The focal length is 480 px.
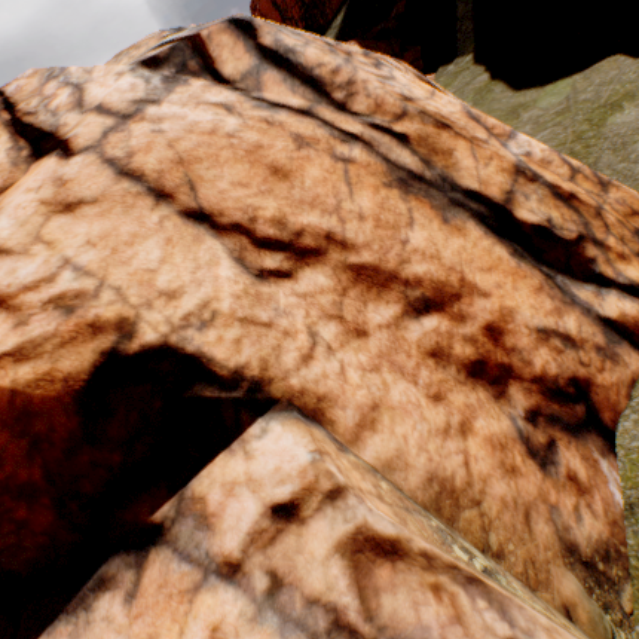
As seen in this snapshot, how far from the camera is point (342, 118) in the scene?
6591mm

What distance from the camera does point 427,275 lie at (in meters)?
5.73

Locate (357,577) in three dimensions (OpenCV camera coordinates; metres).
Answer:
(0.20, 1.42, 2.84)

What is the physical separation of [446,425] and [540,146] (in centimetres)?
595

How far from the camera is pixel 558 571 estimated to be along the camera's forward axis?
462 centimetres

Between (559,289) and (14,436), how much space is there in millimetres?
6371

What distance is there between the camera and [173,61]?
6.18 metres

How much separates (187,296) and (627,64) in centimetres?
1350

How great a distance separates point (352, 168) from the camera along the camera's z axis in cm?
603

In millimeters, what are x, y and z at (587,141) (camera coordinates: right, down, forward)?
(5959, -4023, 10818)

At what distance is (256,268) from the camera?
4691mm

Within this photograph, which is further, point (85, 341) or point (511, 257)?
point (511, 257)

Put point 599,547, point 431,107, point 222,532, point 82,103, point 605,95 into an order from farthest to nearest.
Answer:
1. point 605,95
2. point 431,107
3. point 82,103
4. point 599,547
5. point 222,532

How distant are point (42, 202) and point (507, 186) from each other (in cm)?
623

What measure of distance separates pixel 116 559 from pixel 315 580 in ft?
4.76

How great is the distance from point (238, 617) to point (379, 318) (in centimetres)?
307

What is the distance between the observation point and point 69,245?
13.1 ft

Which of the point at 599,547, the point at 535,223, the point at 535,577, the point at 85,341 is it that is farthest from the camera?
the point at 535,223

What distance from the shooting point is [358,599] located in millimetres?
2774

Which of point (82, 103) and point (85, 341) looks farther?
point (82, 103)

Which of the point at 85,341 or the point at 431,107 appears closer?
the point at 85,341

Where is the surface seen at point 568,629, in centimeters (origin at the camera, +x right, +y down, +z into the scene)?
(147, 182, 317)

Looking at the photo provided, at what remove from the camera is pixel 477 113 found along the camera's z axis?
8248 mm
